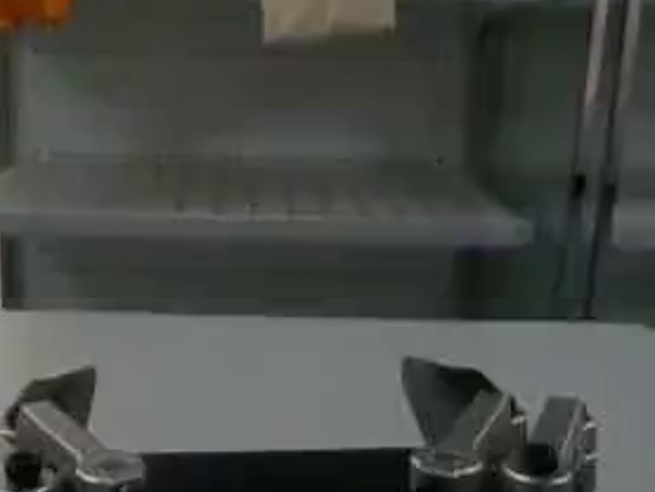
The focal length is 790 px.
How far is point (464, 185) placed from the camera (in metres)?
1.424

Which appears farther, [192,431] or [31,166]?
[31,166]

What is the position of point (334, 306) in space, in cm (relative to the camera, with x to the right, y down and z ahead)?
(1.0, 12.1, 161.4)

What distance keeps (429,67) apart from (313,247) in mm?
412

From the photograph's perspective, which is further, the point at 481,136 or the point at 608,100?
the point at 481,136

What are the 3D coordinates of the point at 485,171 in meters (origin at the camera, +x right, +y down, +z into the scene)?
(0.295, -0.142, 1.523)

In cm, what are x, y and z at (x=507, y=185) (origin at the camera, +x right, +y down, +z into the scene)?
(31.1, -10.7, 141.9)

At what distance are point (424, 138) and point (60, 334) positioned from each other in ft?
3.519

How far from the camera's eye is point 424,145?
1559mm

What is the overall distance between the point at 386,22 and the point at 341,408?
28.98 inches

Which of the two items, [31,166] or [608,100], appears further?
[31,166]

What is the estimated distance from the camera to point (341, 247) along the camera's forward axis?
1.576 m

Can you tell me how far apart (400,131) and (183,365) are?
106.0cm

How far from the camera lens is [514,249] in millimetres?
1408

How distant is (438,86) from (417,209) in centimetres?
35.8

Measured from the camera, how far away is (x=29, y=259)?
1.533 metres

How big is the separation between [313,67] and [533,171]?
1.459 feet

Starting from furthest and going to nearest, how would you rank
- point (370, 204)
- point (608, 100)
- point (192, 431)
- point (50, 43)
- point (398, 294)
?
point (398, 294), point (50, 43), point (370, 204), point (608, 100), point (192, 431)

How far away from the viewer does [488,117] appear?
4.966 ft

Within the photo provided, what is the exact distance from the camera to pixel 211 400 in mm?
520

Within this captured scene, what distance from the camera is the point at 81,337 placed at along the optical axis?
60.2 cm

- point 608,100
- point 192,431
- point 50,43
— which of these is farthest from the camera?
point 50,43

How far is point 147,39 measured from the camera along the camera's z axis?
1.448 metres
